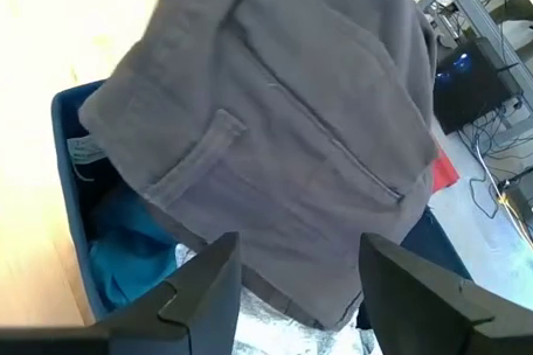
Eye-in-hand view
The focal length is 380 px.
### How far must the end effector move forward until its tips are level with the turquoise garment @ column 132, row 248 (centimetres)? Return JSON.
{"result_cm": 17.3}

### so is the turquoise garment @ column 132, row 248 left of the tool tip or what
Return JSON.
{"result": true}

